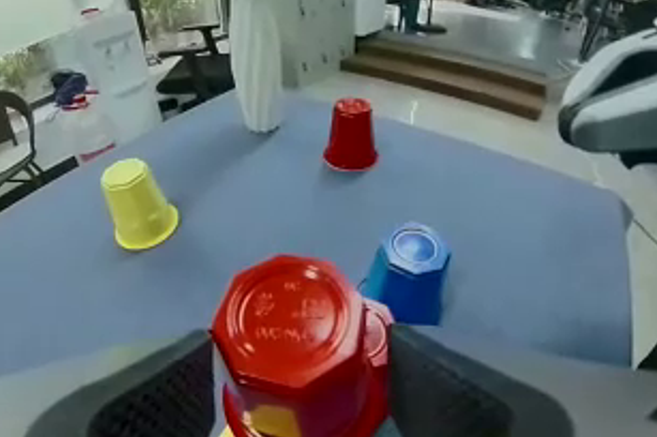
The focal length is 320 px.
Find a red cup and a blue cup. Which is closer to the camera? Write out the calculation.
Red cup: pixel (352, 153), depth ≈ 41.2 cm
Blue cup: pixel (407, 270), depth ≈ 19.8 cm
Compare the depths: 19.8 < 41.2
Closer: blue cup
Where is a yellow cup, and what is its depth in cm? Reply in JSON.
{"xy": [142, 217], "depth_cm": 31.3}
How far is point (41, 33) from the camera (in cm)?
161.7
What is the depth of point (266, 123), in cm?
50.2
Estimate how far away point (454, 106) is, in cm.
238.2
